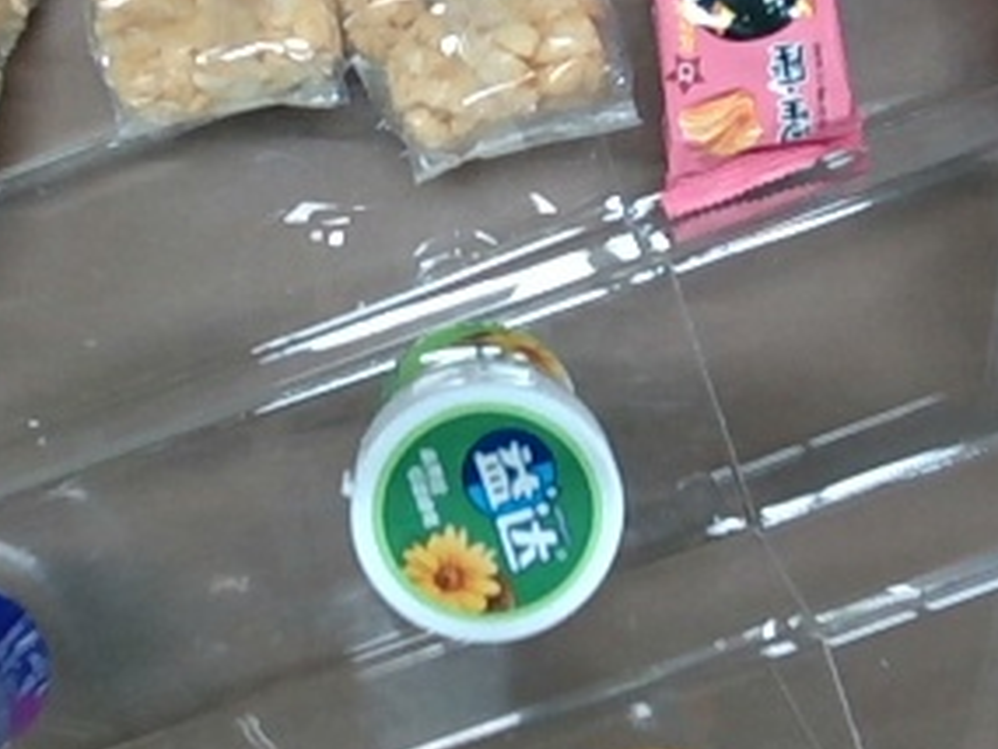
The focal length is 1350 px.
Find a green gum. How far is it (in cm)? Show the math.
Pixel: (488, 488)
Edge pixels: (367, 425), (615, 555)
Size in the image = √((615 - 367)² + (555 - 425)²) = 280 px
Physical size ≈ 5.6 cm
Depth = focal length · physical size / size in the image = 1350 · 5.6 / 280 = 27.0 cm
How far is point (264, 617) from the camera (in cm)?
45.0
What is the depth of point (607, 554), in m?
0.273
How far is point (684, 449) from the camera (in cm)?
44.1
